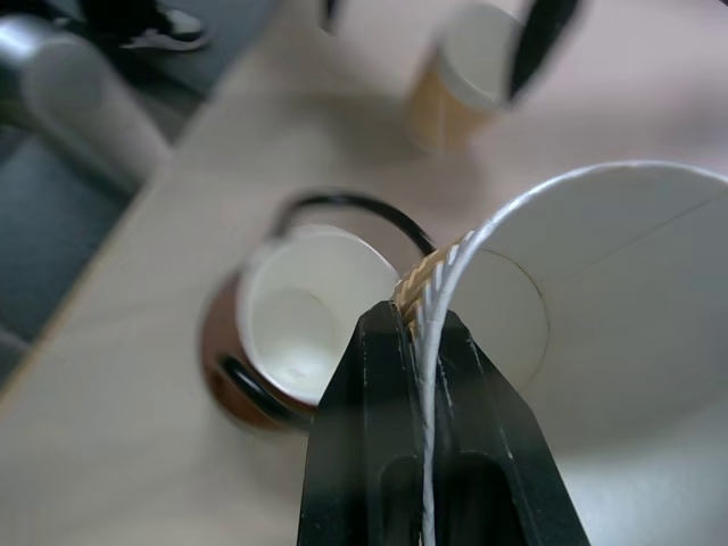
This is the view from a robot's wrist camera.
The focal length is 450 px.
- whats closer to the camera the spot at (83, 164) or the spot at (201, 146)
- the spot at (201, 146)
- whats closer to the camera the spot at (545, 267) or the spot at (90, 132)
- the spot at (545, 267)
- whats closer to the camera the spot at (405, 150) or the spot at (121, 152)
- the spot at (405, 150)
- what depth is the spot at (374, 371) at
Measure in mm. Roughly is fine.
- 66 mm
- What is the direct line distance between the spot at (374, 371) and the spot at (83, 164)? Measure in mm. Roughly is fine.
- 489 mm
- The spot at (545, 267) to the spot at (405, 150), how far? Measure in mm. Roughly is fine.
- 223 mm
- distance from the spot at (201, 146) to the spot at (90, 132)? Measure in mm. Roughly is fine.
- 208 mm
